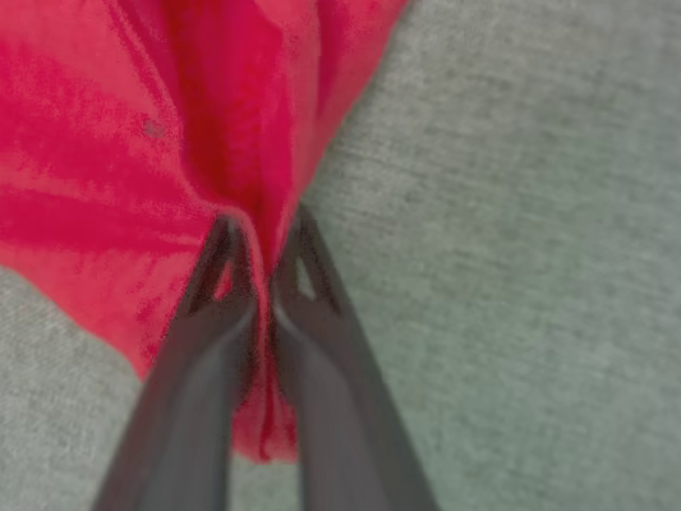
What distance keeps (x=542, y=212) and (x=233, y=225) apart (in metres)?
0.049

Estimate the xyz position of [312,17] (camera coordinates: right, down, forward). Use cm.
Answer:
(-0.4, -3.6, 9.0)

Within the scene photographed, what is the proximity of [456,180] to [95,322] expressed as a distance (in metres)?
0.066

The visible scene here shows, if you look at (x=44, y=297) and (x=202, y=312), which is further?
(x=44, y=297)

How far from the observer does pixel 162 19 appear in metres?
0.094

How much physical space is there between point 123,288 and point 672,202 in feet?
0.292

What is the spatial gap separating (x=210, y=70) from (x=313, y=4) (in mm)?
20

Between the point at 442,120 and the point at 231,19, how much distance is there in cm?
3.7

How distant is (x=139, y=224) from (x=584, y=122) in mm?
73

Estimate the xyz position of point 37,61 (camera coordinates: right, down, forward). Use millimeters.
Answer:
(-51, -33, 97)

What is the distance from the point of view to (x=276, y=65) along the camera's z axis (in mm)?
95

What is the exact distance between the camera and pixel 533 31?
0.319 ft

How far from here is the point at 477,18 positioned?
0.097 m

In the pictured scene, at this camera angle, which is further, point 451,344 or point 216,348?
point 451,344

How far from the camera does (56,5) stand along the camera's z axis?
0.093m

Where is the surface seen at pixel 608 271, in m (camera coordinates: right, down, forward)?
(0.042, 0.002, 0.105)

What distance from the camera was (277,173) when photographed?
9.6 centimetres

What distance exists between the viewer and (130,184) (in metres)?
0.100

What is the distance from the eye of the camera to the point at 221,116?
9.8cm

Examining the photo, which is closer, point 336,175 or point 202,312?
point 202,312

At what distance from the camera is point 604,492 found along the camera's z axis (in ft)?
0.375
